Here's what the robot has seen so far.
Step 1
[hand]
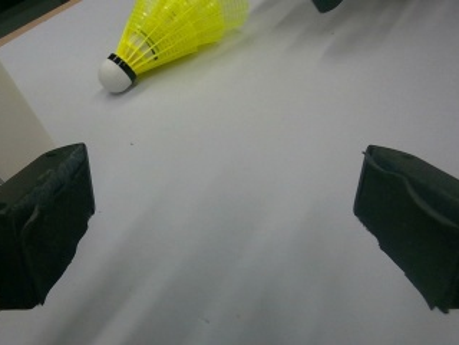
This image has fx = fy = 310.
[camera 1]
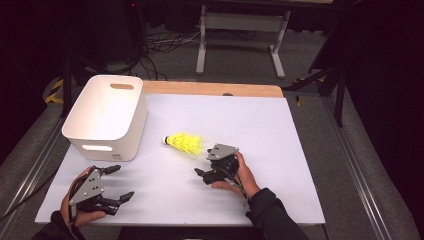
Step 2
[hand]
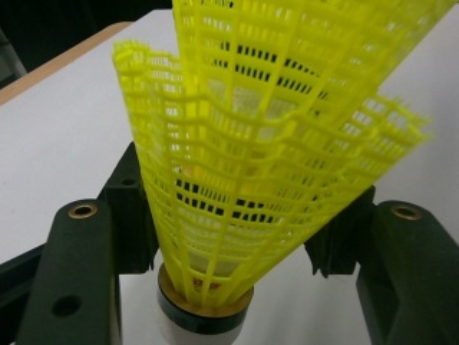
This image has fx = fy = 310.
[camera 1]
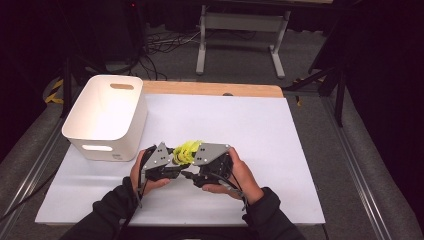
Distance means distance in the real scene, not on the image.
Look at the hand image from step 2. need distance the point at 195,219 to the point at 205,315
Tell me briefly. Estimated: 3.3cm.
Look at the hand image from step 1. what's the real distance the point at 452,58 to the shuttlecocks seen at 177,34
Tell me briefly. It's about 19.8cm.
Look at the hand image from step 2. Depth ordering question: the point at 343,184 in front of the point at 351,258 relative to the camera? yes
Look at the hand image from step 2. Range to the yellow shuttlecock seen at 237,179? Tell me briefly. Depth: 5.8cm.
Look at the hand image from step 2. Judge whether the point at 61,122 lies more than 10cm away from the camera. yes
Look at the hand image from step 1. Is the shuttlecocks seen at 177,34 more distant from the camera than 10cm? yes
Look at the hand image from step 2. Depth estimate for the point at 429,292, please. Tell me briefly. 5.8cm or so.
